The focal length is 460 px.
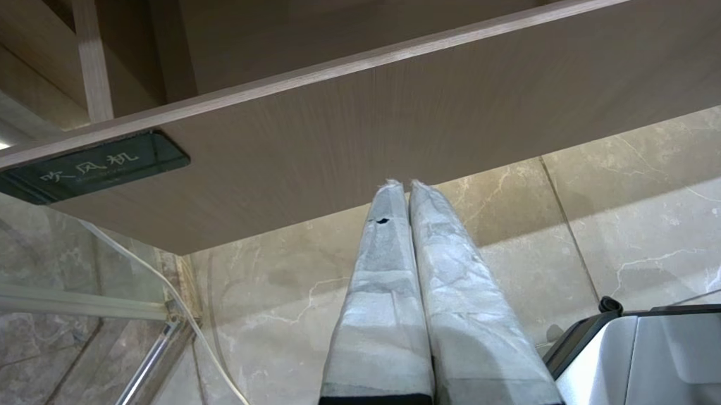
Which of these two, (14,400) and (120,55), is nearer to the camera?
(120,55)

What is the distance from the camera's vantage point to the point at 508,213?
0.692 meters

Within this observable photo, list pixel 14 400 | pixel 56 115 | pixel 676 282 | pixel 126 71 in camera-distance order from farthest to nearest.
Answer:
pixel 676 282, pixel 14 400, pixel 56 115, pixel 126 71

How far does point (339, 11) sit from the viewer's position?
18.96 inches

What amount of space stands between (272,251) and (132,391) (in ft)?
0.853

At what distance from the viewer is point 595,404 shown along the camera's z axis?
1.276 feet

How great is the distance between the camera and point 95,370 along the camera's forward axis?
1.986 feet

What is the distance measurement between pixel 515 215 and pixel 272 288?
379mm

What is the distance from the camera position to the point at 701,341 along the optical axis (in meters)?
0.404

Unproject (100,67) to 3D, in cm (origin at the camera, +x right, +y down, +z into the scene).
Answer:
(-19.0, -9.8, 33.7)

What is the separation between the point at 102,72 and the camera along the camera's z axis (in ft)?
1.102

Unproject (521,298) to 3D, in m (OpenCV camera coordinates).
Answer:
(0.235, 0.142, 0.658)

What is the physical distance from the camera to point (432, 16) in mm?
475

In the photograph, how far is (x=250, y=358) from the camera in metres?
0.614

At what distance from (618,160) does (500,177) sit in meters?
0.189

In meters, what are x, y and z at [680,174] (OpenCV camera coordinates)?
(0.498, -0.044, 0.703)

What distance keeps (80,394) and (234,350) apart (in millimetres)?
207

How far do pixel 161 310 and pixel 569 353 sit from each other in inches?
19.05

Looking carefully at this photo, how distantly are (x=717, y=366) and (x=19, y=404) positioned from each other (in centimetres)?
79.7

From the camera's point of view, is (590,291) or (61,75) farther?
(590,291)

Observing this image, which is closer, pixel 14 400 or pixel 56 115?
pixel 56 115

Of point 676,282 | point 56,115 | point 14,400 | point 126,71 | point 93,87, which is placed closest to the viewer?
point 93,87

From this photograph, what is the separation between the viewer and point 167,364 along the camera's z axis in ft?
2.007
